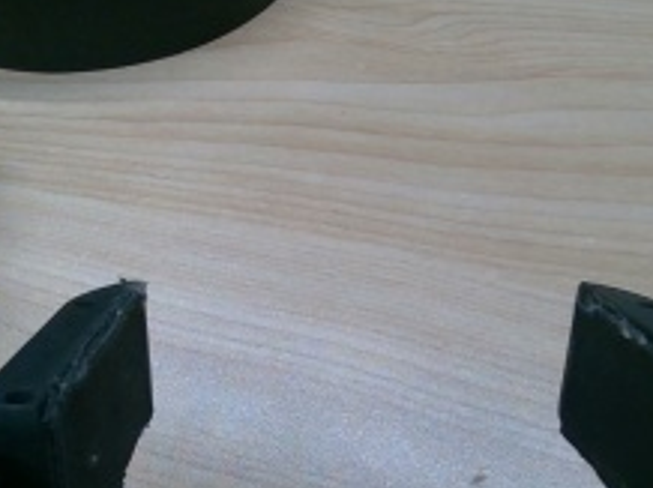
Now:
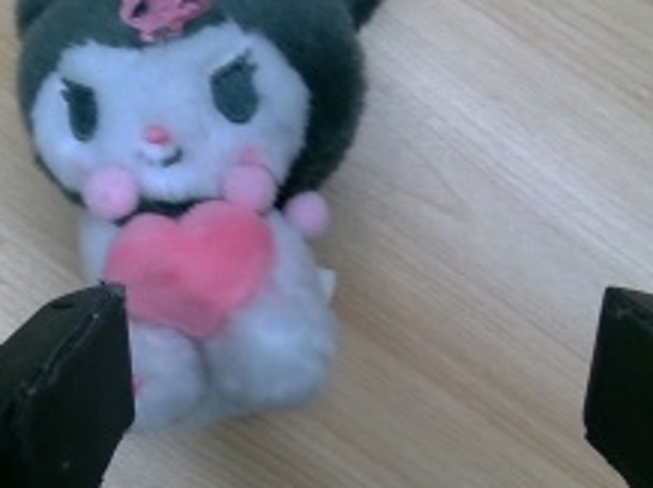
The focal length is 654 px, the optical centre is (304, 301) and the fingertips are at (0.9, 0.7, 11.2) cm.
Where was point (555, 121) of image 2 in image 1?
[176, 255]
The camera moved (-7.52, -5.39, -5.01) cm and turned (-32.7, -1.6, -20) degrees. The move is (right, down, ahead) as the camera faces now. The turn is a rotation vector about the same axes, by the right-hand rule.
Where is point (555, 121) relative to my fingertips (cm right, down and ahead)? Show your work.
In image 1: (176, 255)
Lens distortion: small
Corrected for the turn = (176, 255) rotated by (32.7, 1.6, 20) degrees = (271, -231)
Disparity in y = -231 - 121 = -352 px
Pixels from centre = -231 - 301 = -532 px
Depth = (focal length * move down - pixels from centre * move ahead) / disparity = (654 * (-5.39) - (-532) * (-5.01)) / (-352) = (-3525.06 - 2665.32) / (-352) = -6190.38 / (-352) = 17.6 cm
Right of the camera = (x - centre x) * depth / focal length = (555 - 304) * 17.6 / 654 = 6.8 cm
Down from the camera = (y - centre y) * depth / focal length = (121 - 301) * 17.6 / 654 = -4.8 cm
Offset = (right, down, depth) - fingertips = (6.8, -4.8, 17.6) - (0.9, 0.7, 11.2) = (5.9, -5.5, 6.4) cm
Between the fingers? no
